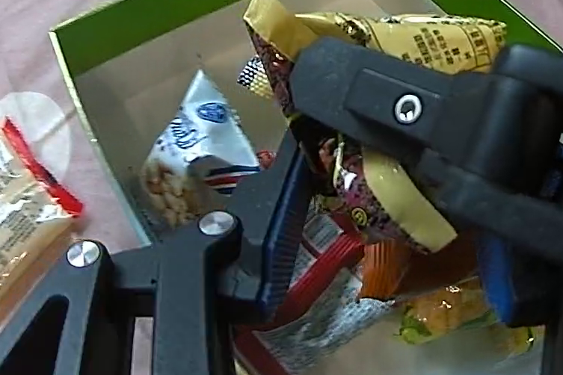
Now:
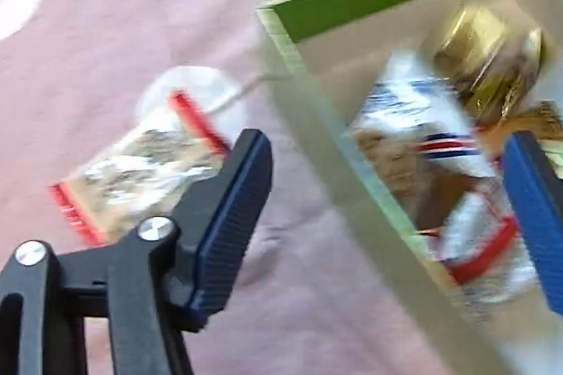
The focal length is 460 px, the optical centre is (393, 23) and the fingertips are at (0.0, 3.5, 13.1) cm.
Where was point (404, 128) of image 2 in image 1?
[186, 160]
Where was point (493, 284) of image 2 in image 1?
[314, 325]
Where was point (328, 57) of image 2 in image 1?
[142, 74]
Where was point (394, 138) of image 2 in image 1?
[178, 171]
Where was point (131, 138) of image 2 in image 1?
out of view
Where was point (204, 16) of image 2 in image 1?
[36, 37]
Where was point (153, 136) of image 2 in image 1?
out of view
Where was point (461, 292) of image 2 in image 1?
[279, 335]
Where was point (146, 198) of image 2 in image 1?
out of view
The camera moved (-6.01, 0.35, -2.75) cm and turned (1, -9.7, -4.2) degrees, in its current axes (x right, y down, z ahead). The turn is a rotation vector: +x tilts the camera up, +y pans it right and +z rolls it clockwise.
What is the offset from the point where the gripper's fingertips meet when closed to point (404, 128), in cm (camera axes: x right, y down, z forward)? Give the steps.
In image 1: (186, 160)
Lens distortion: too large to triangulate
Depth: about 20.0 cm
Right of the camera = (x - centre x) * depth / focal length = (404 - 393) * 20.0 / 460 = 0.5 cm
Down from the camera = (y - centre y) * depth / focal length = (128 - 23) * 20.0 / 460 = 4.6 cm
Offset = (right, down, depth) - fingertips = (0.5, 4.6, 20.0) - (0.0, 3.5, 13.1) = (0.5, 1.1, 6.9) cm
Would closing now pinch that exact spot? no
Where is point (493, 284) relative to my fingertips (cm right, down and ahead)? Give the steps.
In image 1: (314, 325)
Lens distortion: too large to triangulate
Depth: about 18.1 cm
Right of the camera: about 4.6 cm
Down from the camera: about 11.9 cm
Offset = (right, down, depth) - fingertips = (4.6, 11.9, 18.1) - (0.0, 3.5, 13.1) = (4.6, 8.4, 5.0) cm
Would closing now pinch that exact spot? no
